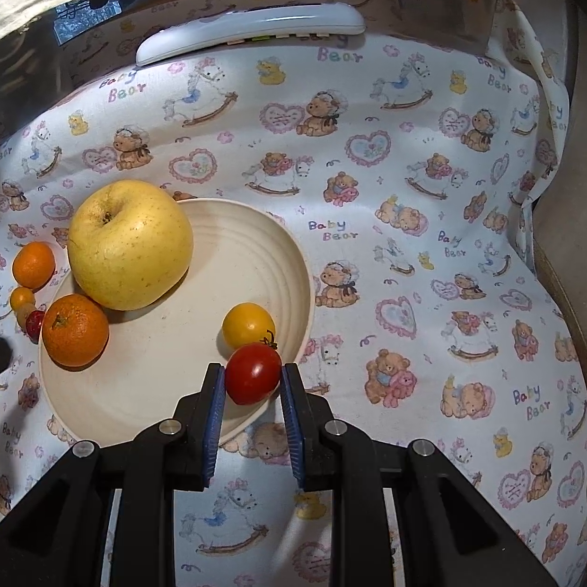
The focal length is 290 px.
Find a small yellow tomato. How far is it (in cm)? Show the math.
Location: (248, 324)
Edge pixels: (222, 331), (271, 317)
Size in pixels = √((271 − 222)² + (331 − 317)²) = 51 px
True size ≈ 2.8 cm
Distance from the camera = focal length × true size ÷ size in pixels = 290 × 2.8 ÷ 51 = 15.9 cm
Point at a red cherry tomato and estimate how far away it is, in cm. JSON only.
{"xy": [252, 373], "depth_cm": 11.3}
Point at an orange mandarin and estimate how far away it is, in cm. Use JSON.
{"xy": [75, 330], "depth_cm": 15.7}
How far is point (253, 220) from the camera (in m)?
0.209
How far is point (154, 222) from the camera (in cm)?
15.3
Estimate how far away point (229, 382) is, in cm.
11.5
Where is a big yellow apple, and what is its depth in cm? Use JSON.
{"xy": [129, 244], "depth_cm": 14.6}
